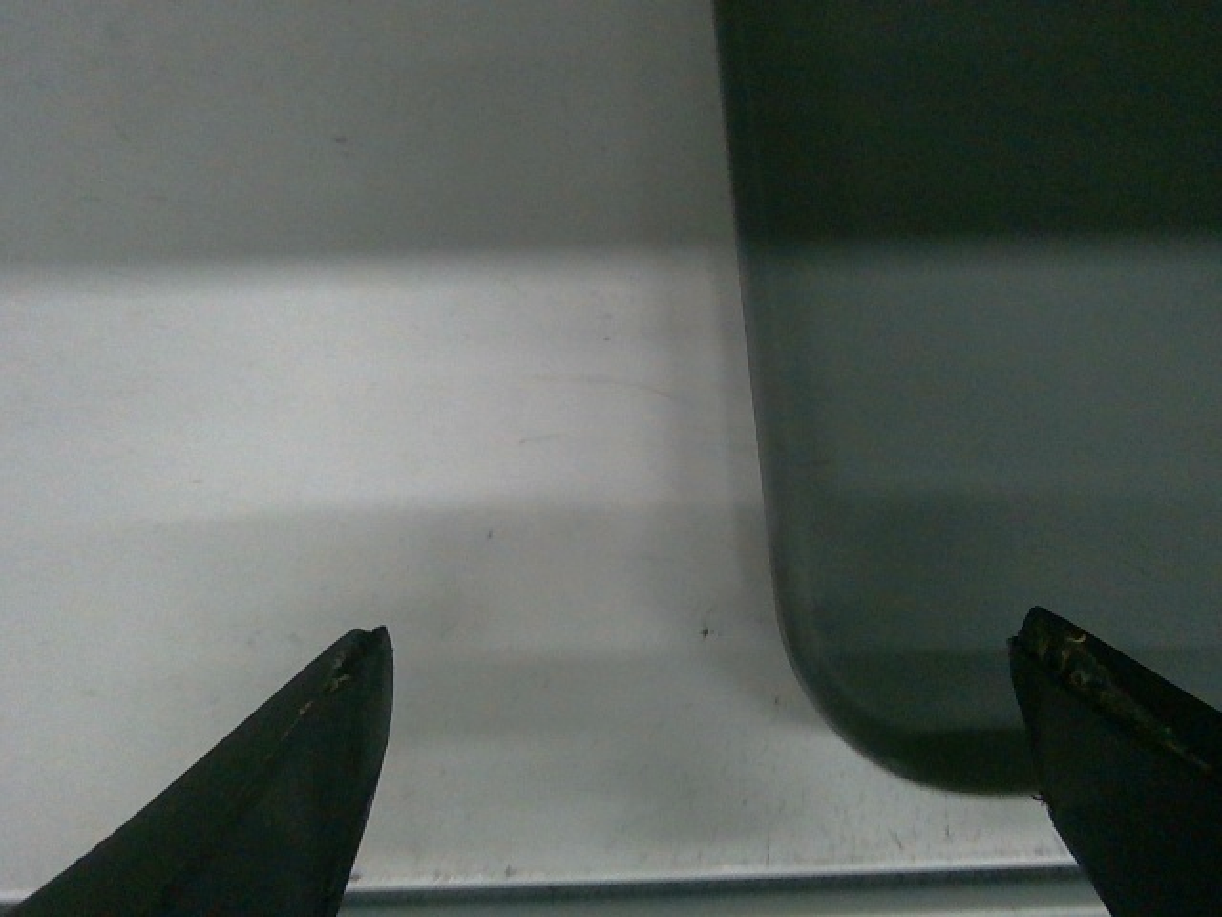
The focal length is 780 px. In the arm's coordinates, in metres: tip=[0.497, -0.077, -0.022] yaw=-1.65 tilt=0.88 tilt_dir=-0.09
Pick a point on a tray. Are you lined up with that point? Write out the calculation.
Tray: at (955, 383)
Going straight down, the gripper lands at: (679, 676)
Error right in the picture ≈ 0.053 m
Error up in the picture ≈ 0.050 m
Picture right, in the arm's axes = (cos(yaw), sin(yaw)) = (cos(-1.65), sin(-1.65)) = (-0.079, -0.997)
Picture up, in the arm's axes = (-sin(yaw), cos(yaw)) = (0.997, -0.079)
Move = error right × picture right + error up × picture up = 0.053 × (-0.079, -0.997) + 0.050 × (0.997, -0.079) = (0.046, -0.057) m
New position = tip + move = (0.497, -0.077) + (0.046, -0.057) = (0.543, -0.134) m
Length of the move = √(0.046² + (-0.057)²) = 0.073 m
Lined up (within 0.02 m)? 0.073 ≥ 0.02, so no
